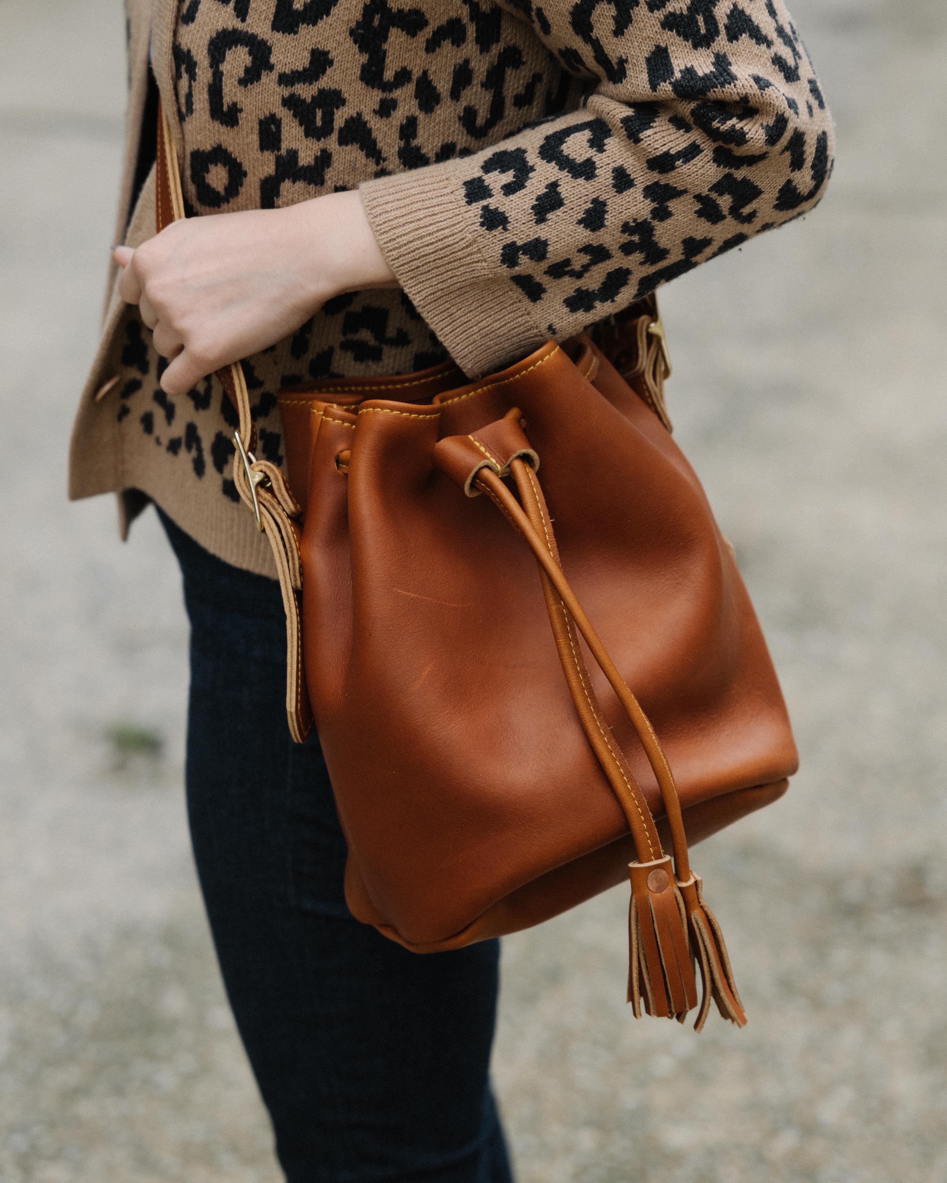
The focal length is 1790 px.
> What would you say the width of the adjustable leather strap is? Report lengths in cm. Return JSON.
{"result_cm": 2}
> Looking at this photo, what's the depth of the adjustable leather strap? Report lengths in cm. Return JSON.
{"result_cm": 84}
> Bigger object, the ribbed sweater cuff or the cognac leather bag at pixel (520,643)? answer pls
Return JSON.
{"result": "cognac leather bag"}
